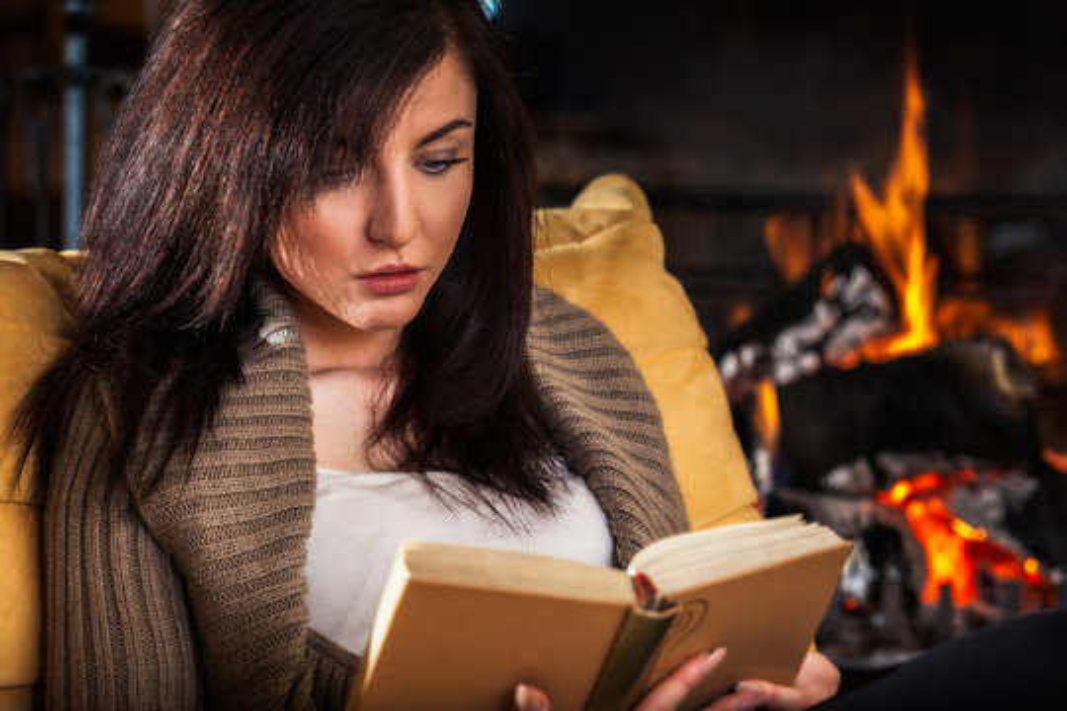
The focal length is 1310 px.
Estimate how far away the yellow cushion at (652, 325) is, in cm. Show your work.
Endpoints: (592, 179), (740, 522)
Actual size ≈ 39.4 cm
Apparent size = √((740 − 592)² + (522 − 179)²) = 374 px
Distance = focal length × actual size / apparent size = 1310 × 39.4 / 374 = 138.0 cm
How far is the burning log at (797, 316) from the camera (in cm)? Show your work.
Endpoints: (722, 381), (887, 279)
Actual size ≈ 32.6 cm
Apparent size = √((887 − 722)² + (381 − 279)²) = 194 px
Distance = focal length × actual size / apparent size = 1310 × 32.6 / 194 = 220.1 cm
